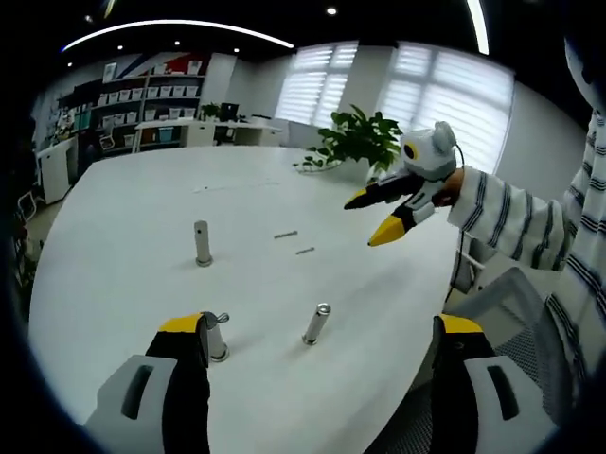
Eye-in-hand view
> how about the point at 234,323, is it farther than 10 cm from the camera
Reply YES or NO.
YES.
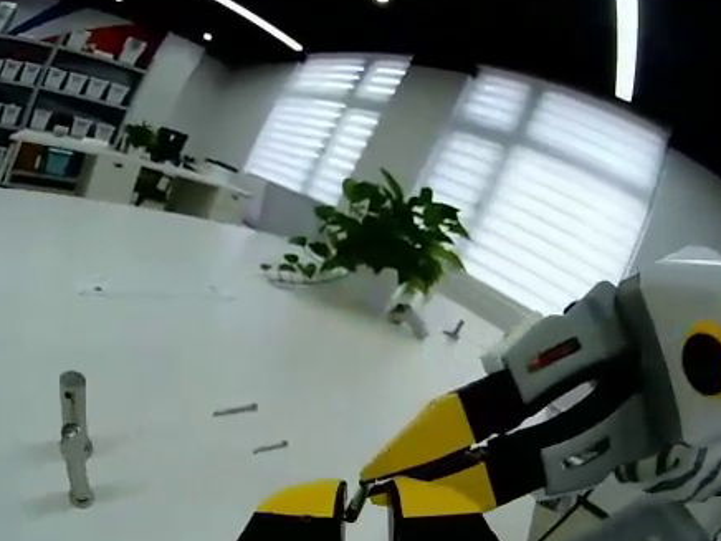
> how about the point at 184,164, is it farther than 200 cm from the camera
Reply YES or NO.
YES.
